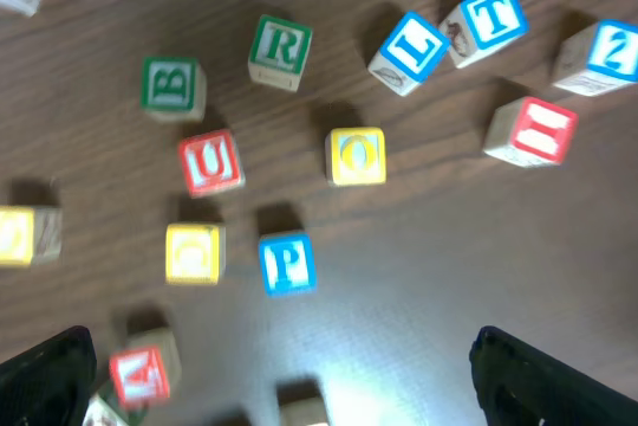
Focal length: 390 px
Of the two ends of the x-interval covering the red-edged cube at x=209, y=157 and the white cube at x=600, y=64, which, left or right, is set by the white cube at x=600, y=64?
right
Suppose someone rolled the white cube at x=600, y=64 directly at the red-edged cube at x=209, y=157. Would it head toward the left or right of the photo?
left
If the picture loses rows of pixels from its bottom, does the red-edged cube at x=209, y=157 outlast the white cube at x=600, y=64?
no
